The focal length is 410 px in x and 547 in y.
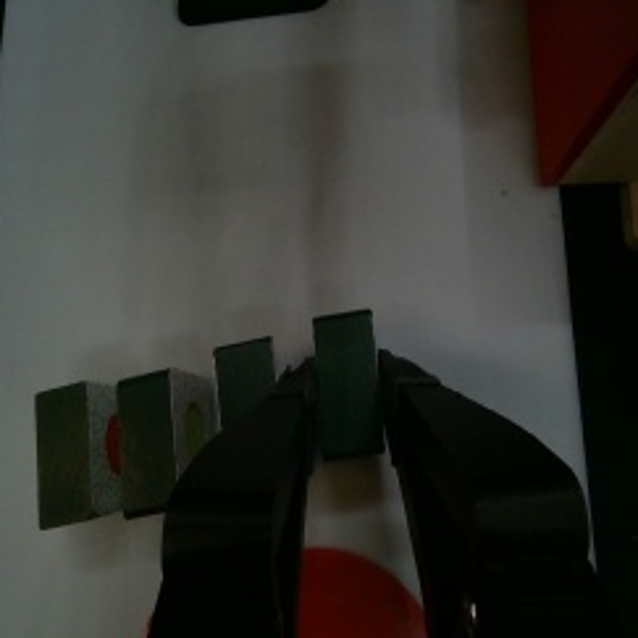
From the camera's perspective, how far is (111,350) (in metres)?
0.180

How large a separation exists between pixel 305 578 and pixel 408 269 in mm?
101

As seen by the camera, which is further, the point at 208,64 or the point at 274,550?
the point at 208,64

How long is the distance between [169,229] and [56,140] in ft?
0.228

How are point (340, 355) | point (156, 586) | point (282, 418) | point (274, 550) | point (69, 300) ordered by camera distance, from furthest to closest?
point (69, 300), point (156, 586), point (340, 355), point (282, 418), point (274, 550)

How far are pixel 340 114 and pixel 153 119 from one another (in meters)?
0.087

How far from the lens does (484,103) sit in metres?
0.176

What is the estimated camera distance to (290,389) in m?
0.115

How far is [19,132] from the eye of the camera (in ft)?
0.657

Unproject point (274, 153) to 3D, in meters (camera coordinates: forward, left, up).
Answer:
(0.184, 0.020, 0.055)

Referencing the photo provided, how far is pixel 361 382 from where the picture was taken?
0.433ft

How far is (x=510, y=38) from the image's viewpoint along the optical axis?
0.586 feet

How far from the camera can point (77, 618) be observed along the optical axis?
16.7 centimetres

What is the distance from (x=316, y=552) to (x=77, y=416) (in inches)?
3.70

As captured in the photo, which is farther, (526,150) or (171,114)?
(171,114)

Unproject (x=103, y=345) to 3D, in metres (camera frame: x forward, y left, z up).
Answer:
(0.181, 0.095, -0.009)

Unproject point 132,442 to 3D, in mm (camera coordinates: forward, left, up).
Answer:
(140, 64, -32)

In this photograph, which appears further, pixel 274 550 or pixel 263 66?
pixel 263 66

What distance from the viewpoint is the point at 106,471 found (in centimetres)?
14.1

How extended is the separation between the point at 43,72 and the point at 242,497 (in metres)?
0.213

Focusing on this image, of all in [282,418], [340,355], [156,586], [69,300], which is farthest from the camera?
[69,300]

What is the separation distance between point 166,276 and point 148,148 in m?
0.048

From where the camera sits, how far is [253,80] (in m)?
0.190
